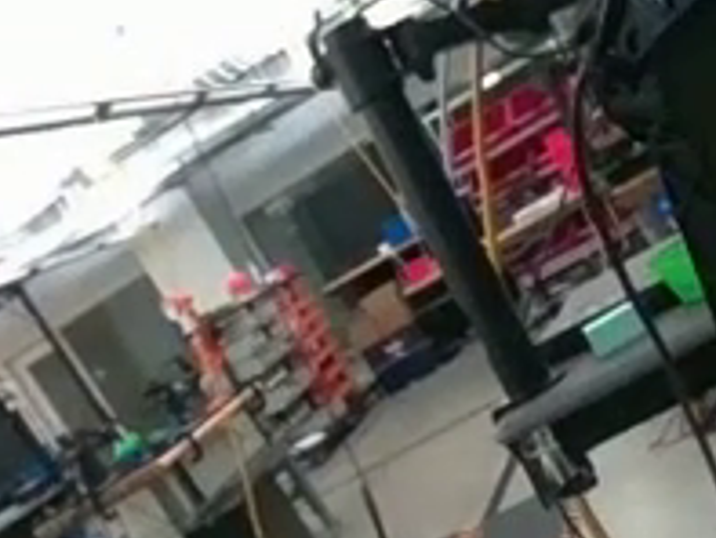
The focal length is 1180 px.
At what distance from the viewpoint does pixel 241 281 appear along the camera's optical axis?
193.12 inches

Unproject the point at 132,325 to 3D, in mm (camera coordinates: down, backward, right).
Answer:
(230, -4759, -857)

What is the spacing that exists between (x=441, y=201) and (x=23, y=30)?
4.09 m

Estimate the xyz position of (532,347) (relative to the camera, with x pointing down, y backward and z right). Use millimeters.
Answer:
(75, -1121, 169)

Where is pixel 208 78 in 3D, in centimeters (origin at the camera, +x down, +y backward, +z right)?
(-74.1, -490.1, -56.5)

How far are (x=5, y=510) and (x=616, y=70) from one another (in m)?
4.11

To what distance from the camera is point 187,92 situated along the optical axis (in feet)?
16.08

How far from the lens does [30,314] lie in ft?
15.27

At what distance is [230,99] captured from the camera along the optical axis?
16.192 ft

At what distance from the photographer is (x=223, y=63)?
4.89 m

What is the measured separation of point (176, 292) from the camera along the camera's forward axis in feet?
15.84

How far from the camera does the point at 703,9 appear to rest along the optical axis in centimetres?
54.0

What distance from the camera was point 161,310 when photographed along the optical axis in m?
4.81

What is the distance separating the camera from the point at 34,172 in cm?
479.2
